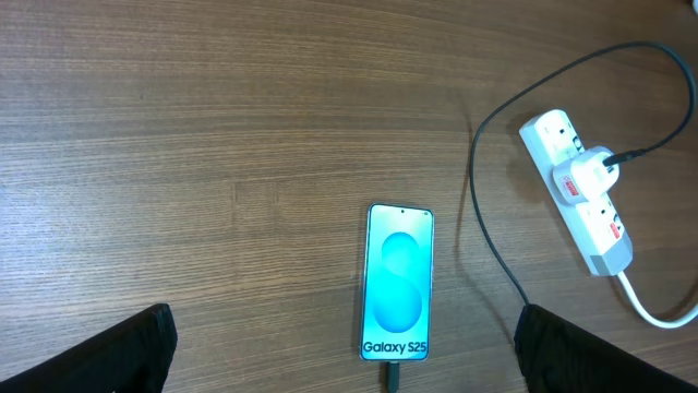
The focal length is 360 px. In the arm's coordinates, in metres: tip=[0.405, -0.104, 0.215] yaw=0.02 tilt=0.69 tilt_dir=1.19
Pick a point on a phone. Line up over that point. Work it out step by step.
Phone: pixel (398, 269)
Spot straight below the gripper: (269, 278)
Error right in the picture ~ 0.122 m
Error up in the picture ~ 0.008 m
Picture right, in the arm's axes = (cos(yaw), sin(yaw)) = (cos(0.02), sin(0.02)) = (1.000, 0.020)
Picture up, in the arm's axes = (-sin(yaw), cos(yaw)) = (-0.020, 1.000)
Move = error right * picture right + error up * picture up = 0.122 * (1.000, 0.020) + 0.008 * (-0.020, 1.000) = (0.122, 0.010) m
Goal = tip + move = (0.405, -0.104) + (0.122, 0.010) = (0.527, -0.094) m
Distance to move = sqrt(0.122**2 + 0.010**2) = 0.122 m
Lined up to begin with (within 0.02 m)? 0.122 >= 0.02, so no
